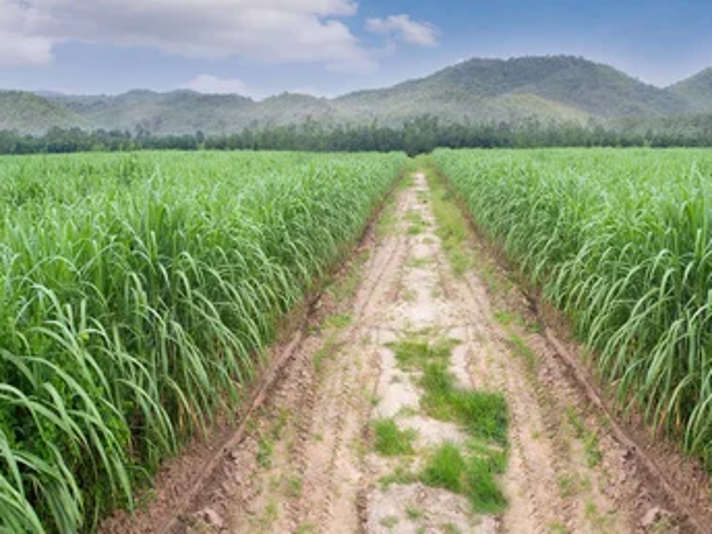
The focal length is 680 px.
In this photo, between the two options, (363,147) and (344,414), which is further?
(363,147)

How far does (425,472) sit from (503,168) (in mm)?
9820

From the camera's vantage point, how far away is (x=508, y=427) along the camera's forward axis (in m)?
5.60

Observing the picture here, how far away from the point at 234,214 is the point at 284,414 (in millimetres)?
1874

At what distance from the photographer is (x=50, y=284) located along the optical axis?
4.04 meters

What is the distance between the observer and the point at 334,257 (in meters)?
10.5

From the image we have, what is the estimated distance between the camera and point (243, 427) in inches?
210

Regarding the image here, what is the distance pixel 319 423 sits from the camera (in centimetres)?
571

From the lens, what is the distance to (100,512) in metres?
3.84

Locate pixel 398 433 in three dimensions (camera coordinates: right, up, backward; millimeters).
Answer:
(351, -1361, -5511)

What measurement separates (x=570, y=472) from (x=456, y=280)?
18.2ft

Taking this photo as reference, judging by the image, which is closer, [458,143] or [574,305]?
[574,305]

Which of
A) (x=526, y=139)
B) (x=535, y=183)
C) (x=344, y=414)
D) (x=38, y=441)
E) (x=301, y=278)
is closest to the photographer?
(x=38, y=441)

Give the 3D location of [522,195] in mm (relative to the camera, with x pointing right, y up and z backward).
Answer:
(2625, 1122, -10593)

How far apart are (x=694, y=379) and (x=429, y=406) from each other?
2.40 metres

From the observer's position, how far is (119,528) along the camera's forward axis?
3923mm

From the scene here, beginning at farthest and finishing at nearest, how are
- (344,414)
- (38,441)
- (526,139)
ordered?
1. (526,139)
2. (344,414)
3. (38,441)

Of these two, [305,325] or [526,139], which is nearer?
[305,325]

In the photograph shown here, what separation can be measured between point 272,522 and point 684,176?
5821 mm

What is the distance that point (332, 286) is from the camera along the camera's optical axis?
381 inches

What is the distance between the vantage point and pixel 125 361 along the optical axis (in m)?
4.34

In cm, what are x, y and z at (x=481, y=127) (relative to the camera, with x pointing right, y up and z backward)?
(1424, 1573, -7707)

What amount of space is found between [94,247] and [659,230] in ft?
12.8
